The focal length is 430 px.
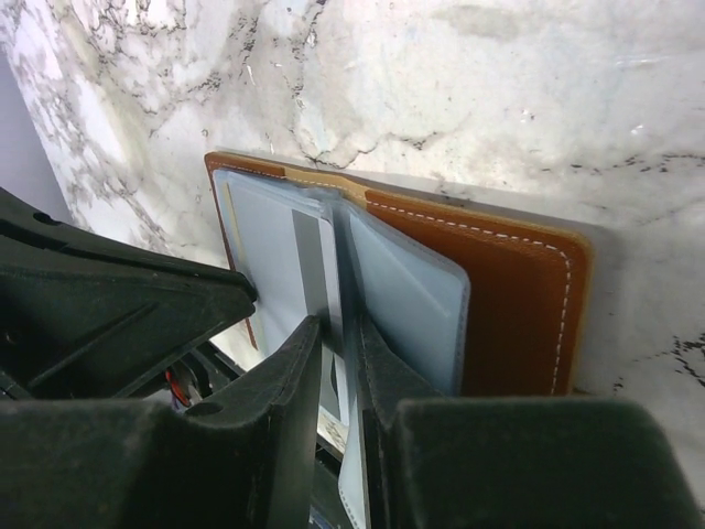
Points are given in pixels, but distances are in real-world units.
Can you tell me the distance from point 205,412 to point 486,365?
2.87 inches

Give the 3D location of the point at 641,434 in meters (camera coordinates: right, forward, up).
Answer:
(0.021, 0.031, -0.012)

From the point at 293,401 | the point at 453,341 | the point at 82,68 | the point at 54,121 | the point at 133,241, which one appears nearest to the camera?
the point at 293,401

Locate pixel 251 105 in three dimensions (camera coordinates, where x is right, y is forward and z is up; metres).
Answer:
(-0.037, 0.154, 0.058)

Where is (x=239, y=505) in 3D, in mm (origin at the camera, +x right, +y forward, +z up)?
(-15, 54, -30)

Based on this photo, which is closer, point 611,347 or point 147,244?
point 611,347

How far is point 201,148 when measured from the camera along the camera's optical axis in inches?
7.77

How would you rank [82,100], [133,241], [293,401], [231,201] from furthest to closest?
[133,241] > [82,100] > [231,201] > [293,401]

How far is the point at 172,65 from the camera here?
7.34 inches

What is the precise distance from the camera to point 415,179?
0.369 feet

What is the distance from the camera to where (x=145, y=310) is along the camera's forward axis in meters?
0.160

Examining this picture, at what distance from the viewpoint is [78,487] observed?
0.030 m

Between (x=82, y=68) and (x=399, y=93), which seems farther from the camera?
(x=82, y=68)

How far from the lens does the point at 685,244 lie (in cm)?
7.4

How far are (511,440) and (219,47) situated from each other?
166mm

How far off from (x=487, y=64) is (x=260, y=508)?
90mm

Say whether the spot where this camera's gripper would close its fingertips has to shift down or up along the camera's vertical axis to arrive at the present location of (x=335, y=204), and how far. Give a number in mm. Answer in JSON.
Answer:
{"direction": "up", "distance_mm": 38}

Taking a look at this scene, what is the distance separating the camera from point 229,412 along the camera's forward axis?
0.228ft

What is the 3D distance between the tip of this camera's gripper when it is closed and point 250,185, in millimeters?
60

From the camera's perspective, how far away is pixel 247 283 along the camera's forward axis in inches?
7.15

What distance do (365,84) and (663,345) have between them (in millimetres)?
90

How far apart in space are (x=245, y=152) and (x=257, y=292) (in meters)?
0.060

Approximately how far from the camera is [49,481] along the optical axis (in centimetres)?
3.0

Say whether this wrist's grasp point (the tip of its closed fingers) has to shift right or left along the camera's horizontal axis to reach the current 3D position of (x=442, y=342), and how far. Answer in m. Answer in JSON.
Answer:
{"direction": "right", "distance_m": 0.027}

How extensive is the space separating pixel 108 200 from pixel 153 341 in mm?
253

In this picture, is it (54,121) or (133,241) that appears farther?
(54,121)

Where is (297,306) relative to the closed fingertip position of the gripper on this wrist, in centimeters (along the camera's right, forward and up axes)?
(-1.5, 1.3, 0.5)
